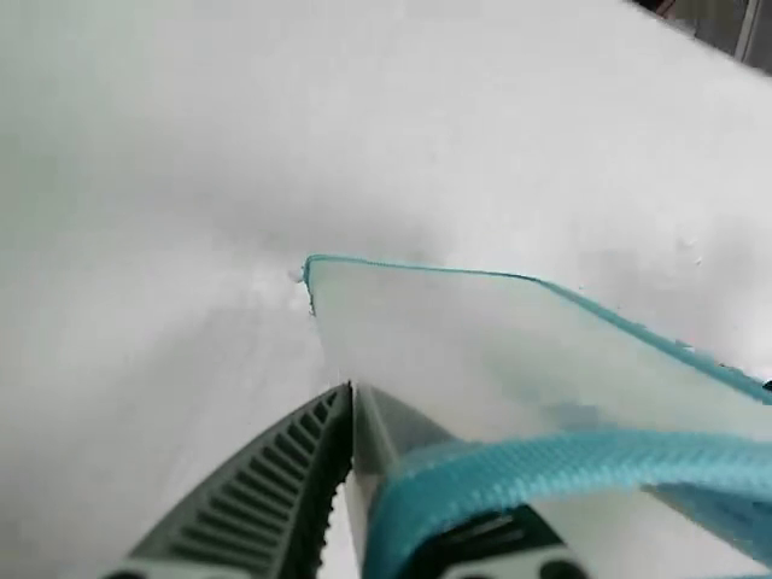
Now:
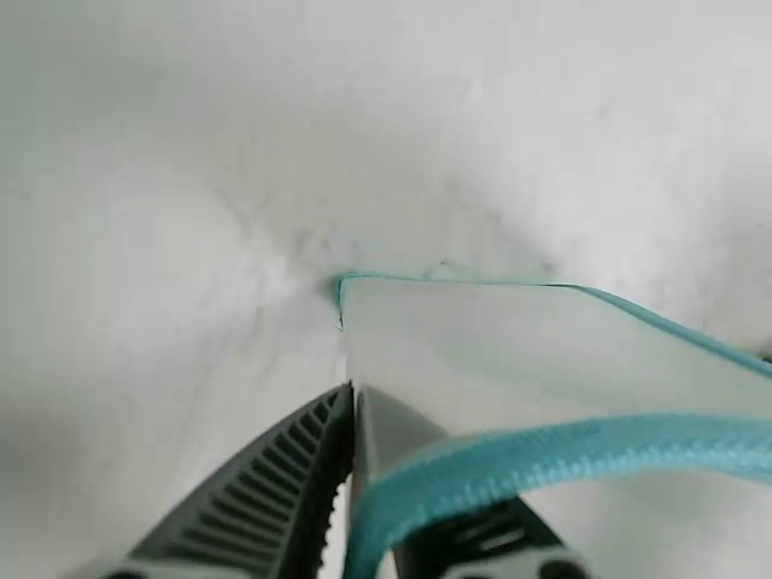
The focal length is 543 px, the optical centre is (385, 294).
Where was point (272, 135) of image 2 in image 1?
[284, 219]
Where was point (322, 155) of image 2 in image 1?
[322, 234]
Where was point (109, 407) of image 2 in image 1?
[121, 432]
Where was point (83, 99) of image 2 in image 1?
[144, 186]
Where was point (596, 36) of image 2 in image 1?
[517, 167]
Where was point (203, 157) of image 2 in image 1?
[230, 231]
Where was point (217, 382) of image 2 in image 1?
[220, 413]
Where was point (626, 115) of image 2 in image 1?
[543, 218]
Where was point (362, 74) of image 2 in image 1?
[353, 181]
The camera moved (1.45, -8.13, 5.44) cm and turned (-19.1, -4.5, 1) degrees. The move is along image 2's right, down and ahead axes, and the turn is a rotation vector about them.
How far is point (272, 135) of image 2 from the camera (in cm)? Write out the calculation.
In image 1: (284, 219)
Lens distortion: small
Without the rotation = (284, 219) rotated by (19.1, 4.5, -1) degrees = (316, 22)
Shift in y = 22 - 135 = -113 px
Pixels from centre = 22 - 294 = -272 px
Depth = (focal length * move down - pixels from centre * move ahead) / shift = (543 * (-8.13) - (-272) * 5.44) / (-113) = (-4414.59 - (-1479.68)) / (-113) = -2934.91 / (-113) = 26.0 cm
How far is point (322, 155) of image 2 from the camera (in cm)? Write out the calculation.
In image 1: (322, 234)
Lens distortion: small
Without the rotation = (322, 234) rotated by (19.1, 4.5, -1) degrees = (358, 38)
Shift in y = 38 - 155 = -117 px
Pixels from centre = 38 - 294 = -256 px
Depth = (focal length * move down - pixels from centre * move ahead) / shift = (543 * (-8.13) - (-256) * 5.44) / (-117) = (-4414.59 - (-1392.64)) / (-117) = -3021.95 / (-117) = 25.8 cm
